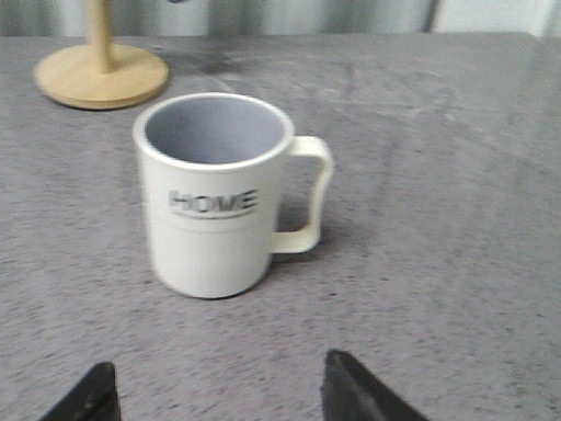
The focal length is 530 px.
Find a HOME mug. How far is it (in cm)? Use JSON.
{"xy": [213, 150], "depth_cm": 32.4}
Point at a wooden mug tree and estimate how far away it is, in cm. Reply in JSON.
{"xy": [103, 74], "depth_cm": 51.8}
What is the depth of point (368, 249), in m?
0.350
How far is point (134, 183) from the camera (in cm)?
40.7
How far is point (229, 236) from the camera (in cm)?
28.0
